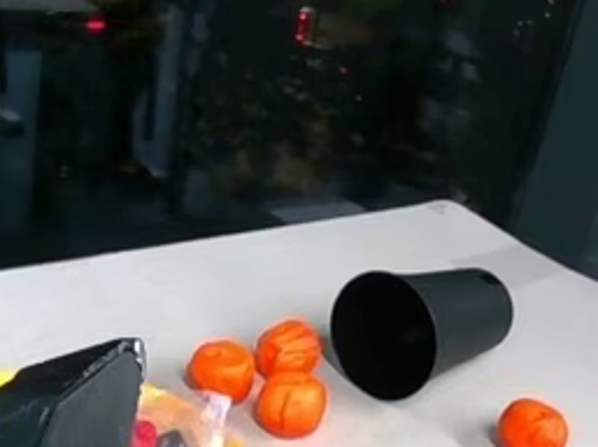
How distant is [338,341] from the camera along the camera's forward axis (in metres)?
0.613

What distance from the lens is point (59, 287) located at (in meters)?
0.658

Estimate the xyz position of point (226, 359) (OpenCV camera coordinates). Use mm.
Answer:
(-42, 81, 549)

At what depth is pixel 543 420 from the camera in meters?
0.541

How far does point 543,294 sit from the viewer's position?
78.6cm

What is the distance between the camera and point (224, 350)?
557 millimetres

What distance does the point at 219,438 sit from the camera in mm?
473

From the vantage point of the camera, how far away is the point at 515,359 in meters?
0.663

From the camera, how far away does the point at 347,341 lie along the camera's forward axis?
61.6 centimetres

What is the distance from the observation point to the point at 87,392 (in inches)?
3.42
